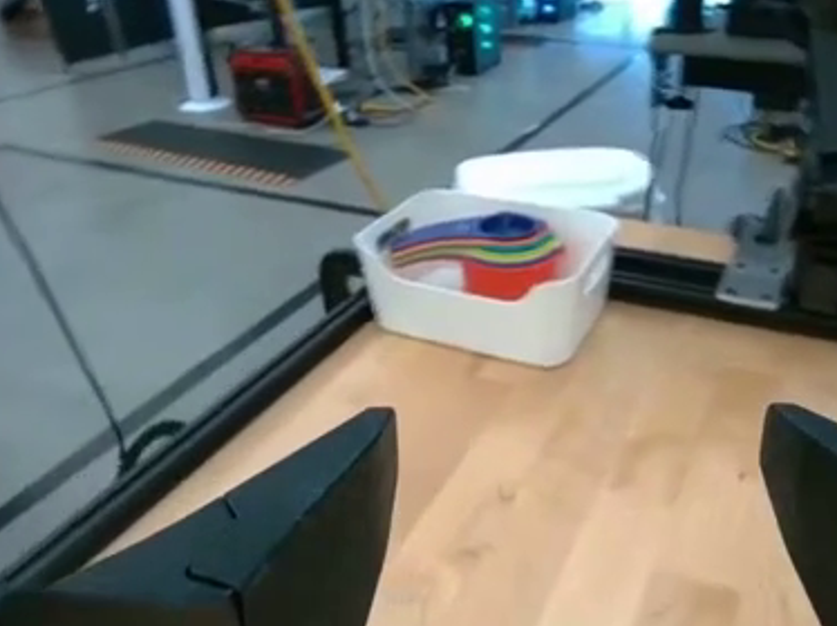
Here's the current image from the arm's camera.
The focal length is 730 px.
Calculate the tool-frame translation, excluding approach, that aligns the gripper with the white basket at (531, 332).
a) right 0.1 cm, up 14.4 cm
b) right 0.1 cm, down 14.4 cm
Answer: b
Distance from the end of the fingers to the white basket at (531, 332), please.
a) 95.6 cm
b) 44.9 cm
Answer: b
